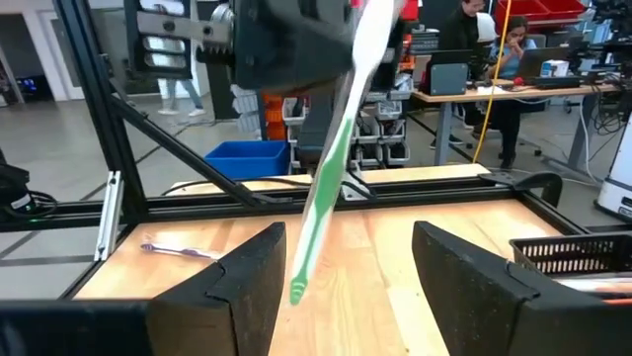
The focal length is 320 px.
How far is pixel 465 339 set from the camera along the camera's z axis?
2.95 inches

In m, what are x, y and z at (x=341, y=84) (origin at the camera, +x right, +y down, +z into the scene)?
(0.011, -0.045, 0.152)

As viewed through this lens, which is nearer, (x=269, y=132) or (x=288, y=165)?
(x=288, y=165)

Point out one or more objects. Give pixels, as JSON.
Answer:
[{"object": "brush handle", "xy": [331, 169]}]

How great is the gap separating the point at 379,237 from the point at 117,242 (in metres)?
0.45

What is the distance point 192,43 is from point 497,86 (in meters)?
2.51

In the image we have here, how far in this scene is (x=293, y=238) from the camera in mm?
530

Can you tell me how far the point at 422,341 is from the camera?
340 mm

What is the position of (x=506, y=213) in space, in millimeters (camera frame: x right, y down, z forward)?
(336, 60, 564)

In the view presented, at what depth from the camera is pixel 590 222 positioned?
197.5 centimetres

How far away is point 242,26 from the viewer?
0.561 ft

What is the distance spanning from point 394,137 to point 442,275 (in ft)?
7.25

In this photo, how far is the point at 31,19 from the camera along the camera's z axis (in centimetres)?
459.6

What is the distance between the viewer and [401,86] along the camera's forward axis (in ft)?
6.80

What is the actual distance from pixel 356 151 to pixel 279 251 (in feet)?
7.15

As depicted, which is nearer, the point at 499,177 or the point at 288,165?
the point at 499,177

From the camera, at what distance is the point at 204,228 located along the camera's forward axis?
574mm

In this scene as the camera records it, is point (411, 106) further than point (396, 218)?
Yes
